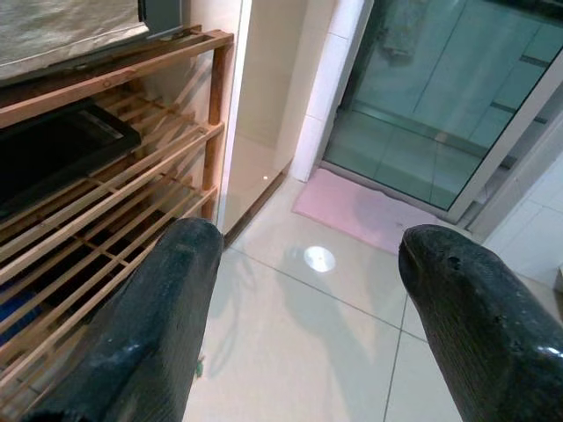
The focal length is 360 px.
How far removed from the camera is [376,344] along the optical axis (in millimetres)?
956

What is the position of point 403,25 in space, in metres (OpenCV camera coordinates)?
(0.421, -0.622, 1.219)

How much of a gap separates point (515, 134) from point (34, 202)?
1.354 m

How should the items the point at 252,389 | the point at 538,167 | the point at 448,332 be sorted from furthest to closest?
the point at 538,167, the point at 252,389, the point at 448,332

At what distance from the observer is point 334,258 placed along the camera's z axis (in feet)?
3.775

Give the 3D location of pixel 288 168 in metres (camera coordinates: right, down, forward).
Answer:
(0.025, -0.144, 1.400)

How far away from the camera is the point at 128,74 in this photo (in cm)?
46.2

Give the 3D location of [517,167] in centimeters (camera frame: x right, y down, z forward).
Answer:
(82.1, -12.9, 122.3)

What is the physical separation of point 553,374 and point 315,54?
3.719 ft

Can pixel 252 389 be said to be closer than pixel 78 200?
No

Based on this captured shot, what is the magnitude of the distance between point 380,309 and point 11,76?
0.991 meters

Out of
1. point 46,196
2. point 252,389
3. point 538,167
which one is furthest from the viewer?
point 538,167

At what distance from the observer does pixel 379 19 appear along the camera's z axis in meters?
1.237

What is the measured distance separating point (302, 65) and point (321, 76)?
19.2 centimetres

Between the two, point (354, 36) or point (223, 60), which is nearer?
point (223, 60)

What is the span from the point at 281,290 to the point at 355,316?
0.226 metres

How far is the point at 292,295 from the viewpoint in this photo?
1.013 meters

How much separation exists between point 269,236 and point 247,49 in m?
0.622

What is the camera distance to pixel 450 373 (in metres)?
0.077

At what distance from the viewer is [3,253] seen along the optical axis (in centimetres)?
44.3

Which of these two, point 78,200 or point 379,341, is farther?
point 379,341

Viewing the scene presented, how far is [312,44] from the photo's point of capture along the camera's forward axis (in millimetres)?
1012

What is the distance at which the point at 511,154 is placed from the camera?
4.084ft
